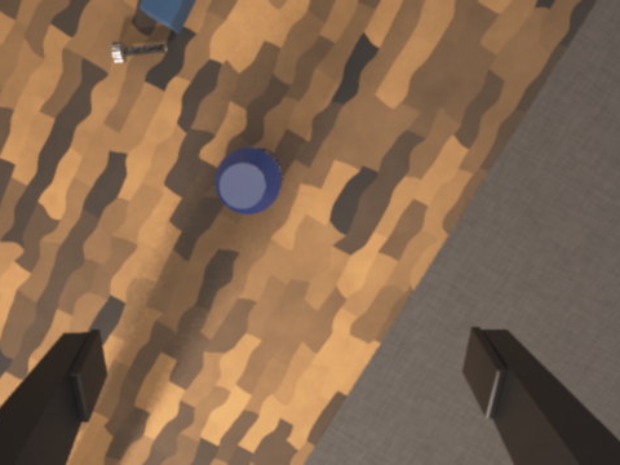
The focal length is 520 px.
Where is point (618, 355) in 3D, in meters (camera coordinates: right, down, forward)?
(0.673, 0.271, 1.187)

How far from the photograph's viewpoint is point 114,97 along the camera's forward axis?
47.5 centimetres

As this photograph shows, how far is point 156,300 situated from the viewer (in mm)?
509

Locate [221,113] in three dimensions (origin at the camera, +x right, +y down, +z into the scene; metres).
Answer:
(-0.084, -0.113, 0.481)

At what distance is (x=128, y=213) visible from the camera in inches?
19.43

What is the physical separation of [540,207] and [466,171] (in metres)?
0.710

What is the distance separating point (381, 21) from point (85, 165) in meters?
0.309

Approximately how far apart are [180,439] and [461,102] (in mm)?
440

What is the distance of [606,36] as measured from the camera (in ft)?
3.517

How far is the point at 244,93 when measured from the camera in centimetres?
47.9

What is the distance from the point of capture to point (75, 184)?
48.7 centimetres

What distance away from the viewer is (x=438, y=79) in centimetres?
48.4

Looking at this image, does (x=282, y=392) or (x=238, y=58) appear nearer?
(x=238, y=58)

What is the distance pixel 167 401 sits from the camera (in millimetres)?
527

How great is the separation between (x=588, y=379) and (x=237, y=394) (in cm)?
97.1

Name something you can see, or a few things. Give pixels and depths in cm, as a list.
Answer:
- bottle (248, 180): 33.8 cm
- bolt (134, 51): 45.7 cm
